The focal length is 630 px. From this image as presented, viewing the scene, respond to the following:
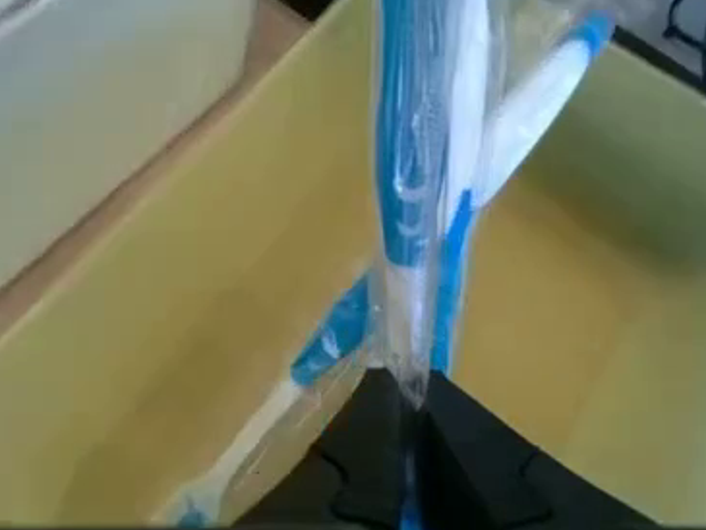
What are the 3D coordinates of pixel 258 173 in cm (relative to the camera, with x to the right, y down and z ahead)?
(-2.4, -2.3, 15.8)

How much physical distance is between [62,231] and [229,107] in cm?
7.0

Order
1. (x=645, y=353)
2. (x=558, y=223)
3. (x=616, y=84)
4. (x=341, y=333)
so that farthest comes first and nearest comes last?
(x=558, y=223), (x=645, y=353), (x=616, y=84), (x=341, y=333)

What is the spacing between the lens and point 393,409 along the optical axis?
0.087 meters

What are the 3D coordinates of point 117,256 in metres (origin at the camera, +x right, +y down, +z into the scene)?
(-0.047, -0.002, 0.124)

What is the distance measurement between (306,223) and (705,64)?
1.591 meters

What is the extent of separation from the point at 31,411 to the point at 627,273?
183 millimetres

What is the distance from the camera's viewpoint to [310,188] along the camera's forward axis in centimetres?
19.4

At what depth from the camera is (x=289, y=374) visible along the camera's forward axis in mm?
155

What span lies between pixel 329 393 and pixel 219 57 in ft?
0.354

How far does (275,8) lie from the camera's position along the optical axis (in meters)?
0.240

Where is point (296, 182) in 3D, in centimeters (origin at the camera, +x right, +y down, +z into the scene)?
(-1.6, -2.4, 18.3)

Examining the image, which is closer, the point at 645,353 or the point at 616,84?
the point at 616,84

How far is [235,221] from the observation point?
16.1 cm

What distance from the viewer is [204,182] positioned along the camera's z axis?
13.9cm

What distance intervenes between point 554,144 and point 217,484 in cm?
14.5

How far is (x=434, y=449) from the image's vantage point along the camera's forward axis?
84 millimetres

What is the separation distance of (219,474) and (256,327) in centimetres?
4.6

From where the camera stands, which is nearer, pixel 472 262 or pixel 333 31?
pixel 333 31

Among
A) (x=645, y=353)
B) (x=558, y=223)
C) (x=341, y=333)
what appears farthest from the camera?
(x=558, y=223)

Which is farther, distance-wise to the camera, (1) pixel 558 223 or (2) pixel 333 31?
(1) pixel 558 223

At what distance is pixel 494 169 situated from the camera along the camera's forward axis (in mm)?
152

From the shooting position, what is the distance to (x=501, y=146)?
0.154m
